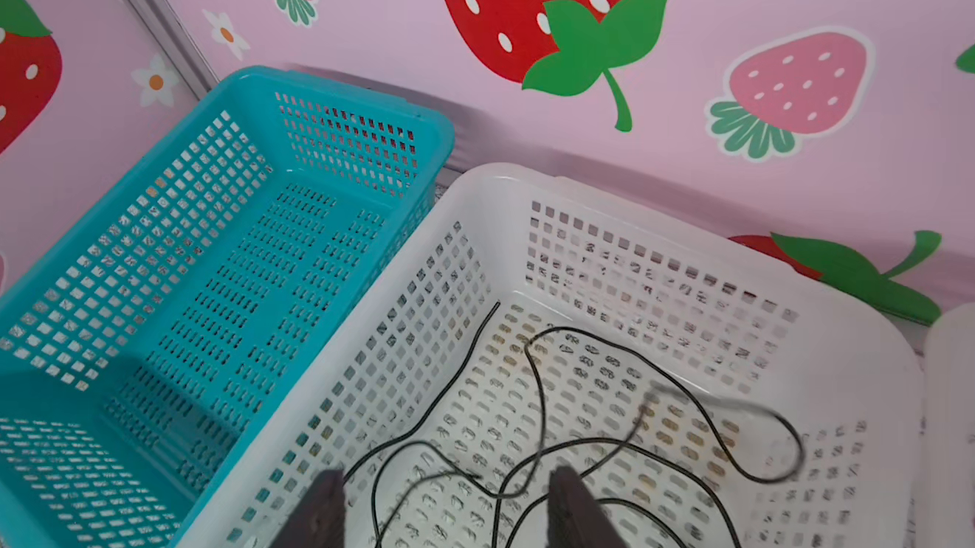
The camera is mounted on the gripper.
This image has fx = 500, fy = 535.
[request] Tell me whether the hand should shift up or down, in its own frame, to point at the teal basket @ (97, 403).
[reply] down
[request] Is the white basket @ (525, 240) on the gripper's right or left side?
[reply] right
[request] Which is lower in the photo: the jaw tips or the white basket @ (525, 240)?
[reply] the jaw tips
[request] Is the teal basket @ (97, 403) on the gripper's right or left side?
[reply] left
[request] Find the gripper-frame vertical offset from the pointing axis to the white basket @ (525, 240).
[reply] down: 0.092 metres
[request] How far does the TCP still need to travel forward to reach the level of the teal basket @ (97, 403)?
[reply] 0.248 metres
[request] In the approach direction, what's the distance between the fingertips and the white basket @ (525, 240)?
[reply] 0.255 metres
